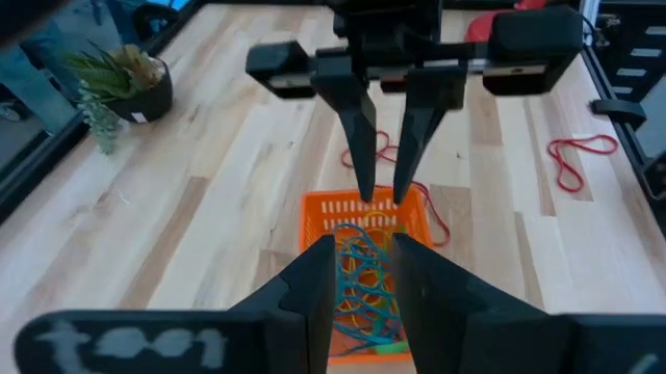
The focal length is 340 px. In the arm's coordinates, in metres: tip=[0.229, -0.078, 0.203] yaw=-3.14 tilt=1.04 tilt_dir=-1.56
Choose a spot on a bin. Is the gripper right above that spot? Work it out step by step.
Bin: pixel (413, 216)
Spot straight below the gripper: below the image
Offset right in the image ≈ 0.063 m
Offset up in the image ≈ 0.133 m
Image right, in the arm's axes = (cos(yaw), sin(yaw)) = (cos(-3.14), sin(-3.14)) = (-1.000, -0.002)
Image up, in the arm's axes = (-sin(yaw), cos(yaw)) = (0.002, -1.000)
Move = offset right * image right + offset up * image up = 0.063 * (-1.000, -0.002) + 0.133 * (0.002, -1.000) = (-0.063, -0.133) m
Goal = tip + move = (0.229, -0.078) + (-0.063, -0.133) = (0.166, -0.211) m
Length of the move = sqrt((-0.063)^2 + (-0.133)^2) = 0.147 m
Lined up (within 0.02 m)? 0.147 >= 0.02, so no
